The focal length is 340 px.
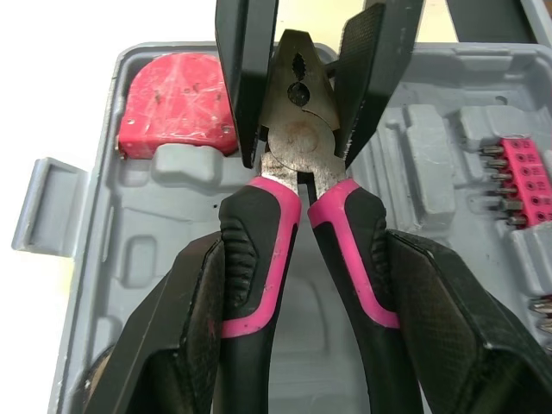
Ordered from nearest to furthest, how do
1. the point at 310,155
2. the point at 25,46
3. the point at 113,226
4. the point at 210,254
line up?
the point at 210,254
the point at 310,155
the point at 113,226
the point at 25,46

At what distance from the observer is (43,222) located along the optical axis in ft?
0.43

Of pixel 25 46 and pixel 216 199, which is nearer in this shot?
pixel 216 199

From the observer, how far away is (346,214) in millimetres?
89

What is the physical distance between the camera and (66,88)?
0.19 metres

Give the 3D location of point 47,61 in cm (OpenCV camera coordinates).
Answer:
(-13.6, -8.6, 19.4)

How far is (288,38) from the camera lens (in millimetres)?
105

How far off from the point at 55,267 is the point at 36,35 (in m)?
0.15

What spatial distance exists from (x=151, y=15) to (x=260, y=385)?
0.23 metres

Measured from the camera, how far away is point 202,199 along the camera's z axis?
0.15 meters

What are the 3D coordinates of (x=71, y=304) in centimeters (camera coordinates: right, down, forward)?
(-7.7, 3.5, 12.4)

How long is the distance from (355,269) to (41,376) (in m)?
0.13

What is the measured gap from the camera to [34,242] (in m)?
0.12

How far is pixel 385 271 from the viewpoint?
85 millimetres

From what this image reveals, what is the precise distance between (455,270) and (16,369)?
0.16 metres

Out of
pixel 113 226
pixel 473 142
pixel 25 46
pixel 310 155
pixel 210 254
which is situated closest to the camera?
pixel 210 254

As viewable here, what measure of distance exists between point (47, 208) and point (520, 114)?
0.728 feet

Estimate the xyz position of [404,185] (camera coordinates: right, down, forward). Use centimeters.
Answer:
(5.7, -1.1, 15.7)

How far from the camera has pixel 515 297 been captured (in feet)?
0.48

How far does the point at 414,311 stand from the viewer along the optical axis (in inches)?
2.76

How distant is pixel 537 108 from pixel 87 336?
244mm

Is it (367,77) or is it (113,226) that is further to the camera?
(113,226)

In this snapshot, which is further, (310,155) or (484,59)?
(484,59)
